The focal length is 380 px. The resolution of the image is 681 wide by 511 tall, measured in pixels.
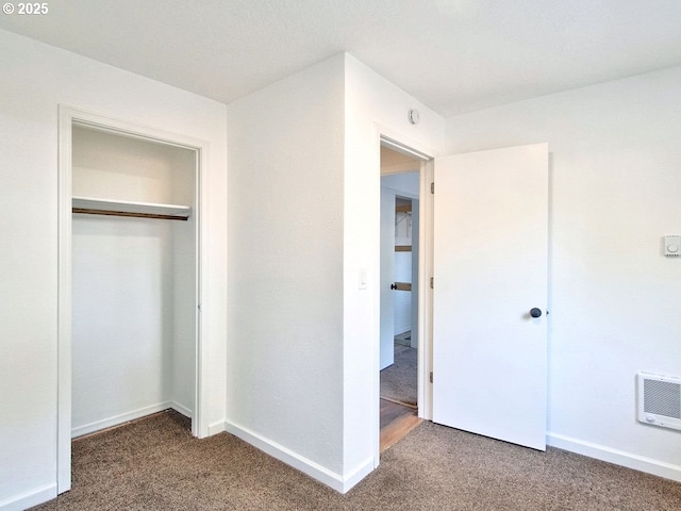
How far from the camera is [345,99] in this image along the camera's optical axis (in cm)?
210

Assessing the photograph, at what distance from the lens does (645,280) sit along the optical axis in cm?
233

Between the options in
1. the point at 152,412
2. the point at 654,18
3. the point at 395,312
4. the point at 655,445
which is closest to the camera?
the point at 654,18

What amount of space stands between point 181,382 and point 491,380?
8.07 feet

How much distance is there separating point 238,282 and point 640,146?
9.15 feet

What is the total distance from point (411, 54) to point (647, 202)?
171cm

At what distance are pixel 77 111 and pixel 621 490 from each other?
3743 millimetres

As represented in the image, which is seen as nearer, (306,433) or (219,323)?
(306,433)

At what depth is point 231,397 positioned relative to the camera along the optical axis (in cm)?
281

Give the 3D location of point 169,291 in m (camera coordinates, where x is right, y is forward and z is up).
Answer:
(-1.46, 3.23, -0.31)

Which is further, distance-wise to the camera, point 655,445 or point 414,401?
point 414,401

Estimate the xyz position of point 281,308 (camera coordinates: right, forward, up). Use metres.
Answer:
(-0.38, 2.44, -0.34)

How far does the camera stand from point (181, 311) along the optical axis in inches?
123

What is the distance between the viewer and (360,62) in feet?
7.23

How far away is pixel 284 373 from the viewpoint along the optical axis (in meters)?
2.42

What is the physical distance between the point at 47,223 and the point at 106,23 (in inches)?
42.2

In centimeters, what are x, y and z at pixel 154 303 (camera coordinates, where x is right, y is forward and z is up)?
(-156, 317, -41)

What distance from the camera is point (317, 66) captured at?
87.6 inches

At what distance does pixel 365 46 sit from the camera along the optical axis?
2.04 m

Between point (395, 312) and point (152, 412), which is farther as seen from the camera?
point (395, 312)

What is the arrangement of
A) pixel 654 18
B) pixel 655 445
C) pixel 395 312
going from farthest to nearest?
1. pixel 395 312
2. pixel 655 445
3. pixel 654 18

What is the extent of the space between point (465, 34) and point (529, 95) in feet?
3.36

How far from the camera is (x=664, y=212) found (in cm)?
228
